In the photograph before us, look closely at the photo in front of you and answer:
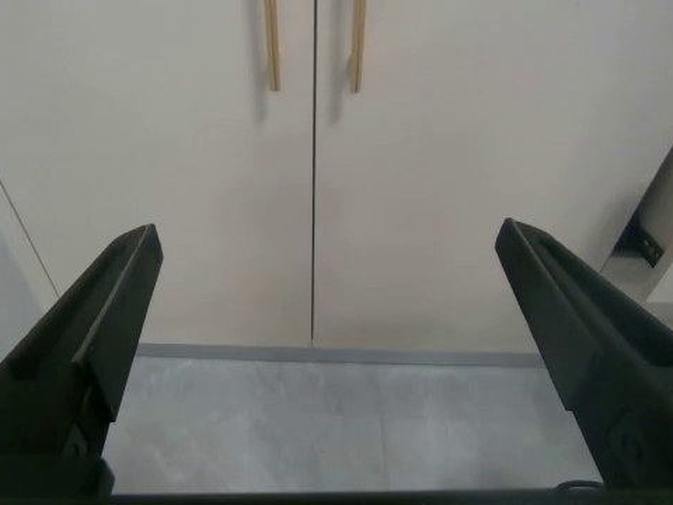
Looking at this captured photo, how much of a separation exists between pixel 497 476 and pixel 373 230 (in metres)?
0.454

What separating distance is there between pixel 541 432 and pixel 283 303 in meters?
0.500

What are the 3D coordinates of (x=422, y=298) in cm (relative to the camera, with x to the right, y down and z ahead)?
(12.5, 6.9, 69.3)

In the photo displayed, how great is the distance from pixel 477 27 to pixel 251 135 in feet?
0.833

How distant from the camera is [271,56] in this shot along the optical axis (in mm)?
432

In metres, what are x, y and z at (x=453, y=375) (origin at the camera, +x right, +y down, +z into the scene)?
(0.214, 0.229, 0.863)

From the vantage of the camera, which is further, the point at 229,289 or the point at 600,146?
the point at 229,289

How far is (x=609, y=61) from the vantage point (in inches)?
18.92

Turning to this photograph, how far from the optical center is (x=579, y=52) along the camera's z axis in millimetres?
473

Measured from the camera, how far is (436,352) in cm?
84.9

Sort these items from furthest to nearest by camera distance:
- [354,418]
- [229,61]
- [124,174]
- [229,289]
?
[354,418] → [229,289] → [124,174] → [229,61]

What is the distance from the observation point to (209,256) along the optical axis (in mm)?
619

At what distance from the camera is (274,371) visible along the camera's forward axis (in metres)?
0.833

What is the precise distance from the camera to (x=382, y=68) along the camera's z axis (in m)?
0.470

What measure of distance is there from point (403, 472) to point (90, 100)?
26.92 inches

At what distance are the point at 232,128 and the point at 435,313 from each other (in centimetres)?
41.4

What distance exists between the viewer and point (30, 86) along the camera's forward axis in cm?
45.4

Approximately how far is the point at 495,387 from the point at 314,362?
1.096 ft

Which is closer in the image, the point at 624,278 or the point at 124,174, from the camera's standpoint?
the point at 124,174

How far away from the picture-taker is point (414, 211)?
1.930 feet

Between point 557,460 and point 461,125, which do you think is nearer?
point 461,125

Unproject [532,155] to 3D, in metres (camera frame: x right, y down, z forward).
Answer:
(0.223, -0.112, 0.545)

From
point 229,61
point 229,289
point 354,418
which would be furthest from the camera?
point 354,418
